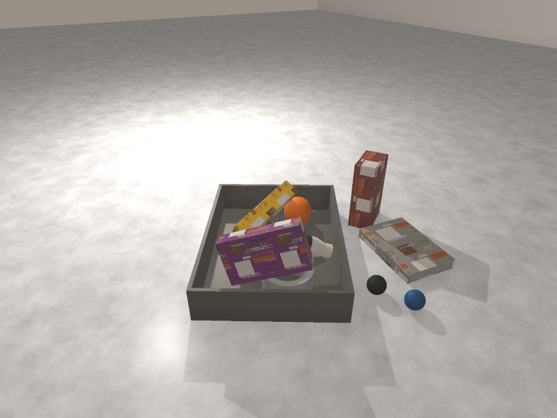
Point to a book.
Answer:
(406, 249)

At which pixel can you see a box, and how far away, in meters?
[267, 207], 0.898 meters

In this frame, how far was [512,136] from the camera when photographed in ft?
5.01

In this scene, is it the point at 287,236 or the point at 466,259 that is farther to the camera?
the point at 466,259

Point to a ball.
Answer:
(377, 284)

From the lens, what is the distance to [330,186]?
3.396 ft

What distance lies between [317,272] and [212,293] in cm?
25.3

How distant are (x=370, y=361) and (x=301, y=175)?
0.69m

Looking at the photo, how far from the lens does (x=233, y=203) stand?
3.505 feet

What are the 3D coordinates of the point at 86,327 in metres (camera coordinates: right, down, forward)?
(-0.354, 0.219, 0.733)

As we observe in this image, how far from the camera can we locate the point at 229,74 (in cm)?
236.3

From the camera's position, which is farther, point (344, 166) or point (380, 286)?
point (344, 166)

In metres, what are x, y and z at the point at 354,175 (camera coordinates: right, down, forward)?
(0.180, -0.078, 0.938)

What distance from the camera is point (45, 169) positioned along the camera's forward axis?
1287 millimetres

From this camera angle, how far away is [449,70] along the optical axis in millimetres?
2433

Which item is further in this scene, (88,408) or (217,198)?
(217,198)

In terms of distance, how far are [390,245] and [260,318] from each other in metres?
0.35

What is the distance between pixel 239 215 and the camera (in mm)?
1049

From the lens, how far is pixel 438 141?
148.8cm

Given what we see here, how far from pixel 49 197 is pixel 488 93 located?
2021 millimetres
